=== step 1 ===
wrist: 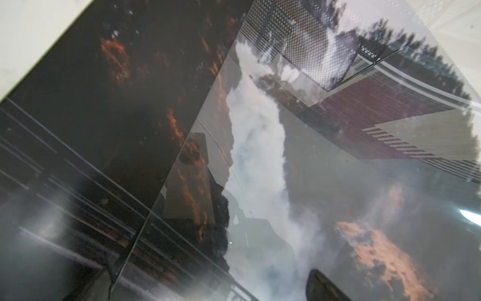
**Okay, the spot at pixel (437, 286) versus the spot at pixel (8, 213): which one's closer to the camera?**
The spot at pixel (8, 213)

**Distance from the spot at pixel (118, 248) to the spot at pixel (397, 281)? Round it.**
15 cm

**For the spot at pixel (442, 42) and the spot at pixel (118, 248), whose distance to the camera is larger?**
The spot at pixel (442, 42)

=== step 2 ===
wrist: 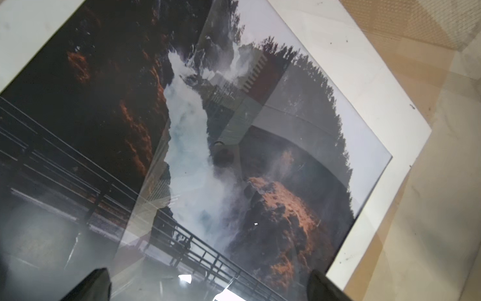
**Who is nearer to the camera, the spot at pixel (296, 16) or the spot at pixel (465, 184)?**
The spot at pixel (296, 16)

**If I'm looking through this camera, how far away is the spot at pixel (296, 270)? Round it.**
19 cm

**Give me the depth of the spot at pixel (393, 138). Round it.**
23 cm

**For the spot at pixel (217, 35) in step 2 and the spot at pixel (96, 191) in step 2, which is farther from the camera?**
The spot at pixel (217, 35) in step 2

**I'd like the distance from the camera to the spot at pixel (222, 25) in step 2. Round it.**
16 cm

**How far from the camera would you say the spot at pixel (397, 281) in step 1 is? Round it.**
14 cm

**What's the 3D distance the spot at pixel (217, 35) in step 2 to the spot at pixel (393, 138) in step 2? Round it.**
19 cm

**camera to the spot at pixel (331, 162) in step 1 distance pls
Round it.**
12 cm

